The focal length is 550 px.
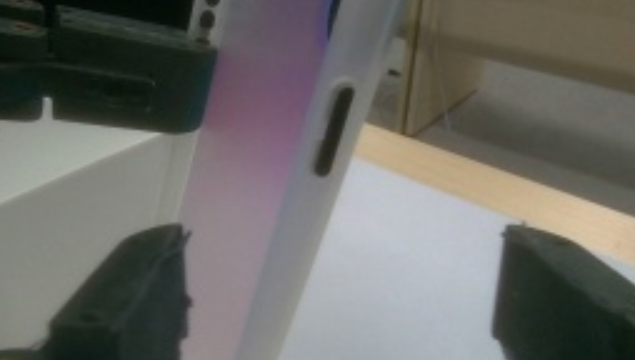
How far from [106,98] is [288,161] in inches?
2.44

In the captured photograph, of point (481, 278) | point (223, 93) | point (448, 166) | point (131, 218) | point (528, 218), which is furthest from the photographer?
point (448, 166)

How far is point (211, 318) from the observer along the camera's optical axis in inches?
4.79

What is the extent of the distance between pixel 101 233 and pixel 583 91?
8.270ft

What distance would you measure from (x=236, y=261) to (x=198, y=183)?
4.3cm

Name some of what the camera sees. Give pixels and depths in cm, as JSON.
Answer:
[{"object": "case", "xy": [276, 176], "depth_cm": 10.1}]

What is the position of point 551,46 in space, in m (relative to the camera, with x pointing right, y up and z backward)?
(0.673, 0.383, -1.634)

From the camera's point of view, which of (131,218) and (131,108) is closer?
(131,108)

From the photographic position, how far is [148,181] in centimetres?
30.3

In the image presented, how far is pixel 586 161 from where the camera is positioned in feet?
6.343

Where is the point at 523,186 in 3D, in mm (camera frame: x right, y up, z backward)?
(180, -6, -484)

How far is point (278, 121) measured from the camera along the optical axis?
10.5cm

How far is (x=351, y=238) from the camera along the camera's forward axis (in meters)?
0.379

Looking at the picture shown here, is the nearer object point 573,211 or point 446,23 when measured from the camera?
point 573,211

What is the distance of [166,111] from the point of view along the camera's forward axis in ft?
0.461

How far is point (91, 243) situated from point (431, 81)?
1.830 metres

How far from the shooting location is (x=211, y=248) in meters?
0.129

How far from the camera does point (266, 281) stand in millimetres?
99
